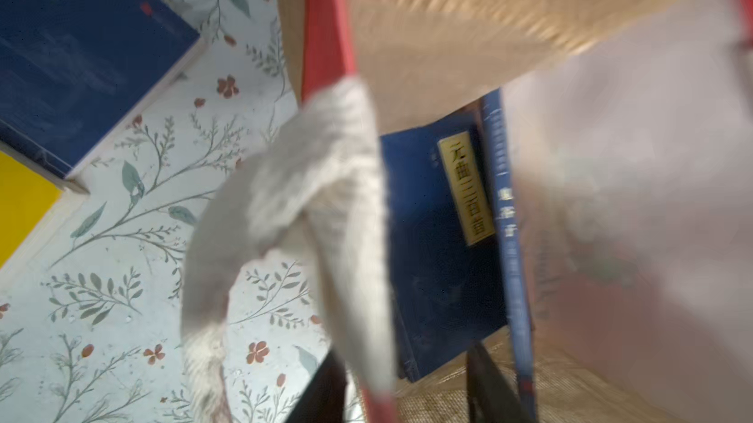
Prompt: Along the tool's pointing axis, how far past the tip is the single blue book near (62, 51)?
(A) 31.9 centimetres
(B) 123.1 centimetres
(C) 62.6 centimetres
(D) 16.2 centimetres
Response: D

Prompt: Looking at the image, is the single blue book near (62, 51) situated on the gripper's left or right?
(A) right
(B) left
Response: B

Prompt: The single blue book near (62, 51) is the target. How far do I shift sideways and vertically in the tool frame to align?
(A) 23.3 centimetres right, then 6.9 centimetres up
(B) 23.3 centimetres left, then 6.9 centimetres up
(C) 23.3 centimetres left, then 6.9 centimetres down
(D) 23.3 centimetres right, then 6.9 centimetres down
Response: B

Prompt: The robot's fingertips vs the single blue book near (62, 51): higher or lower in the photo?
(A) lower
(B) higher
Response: A

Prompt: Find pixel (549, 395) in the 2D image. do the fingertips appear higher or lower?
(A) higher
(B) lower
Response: A

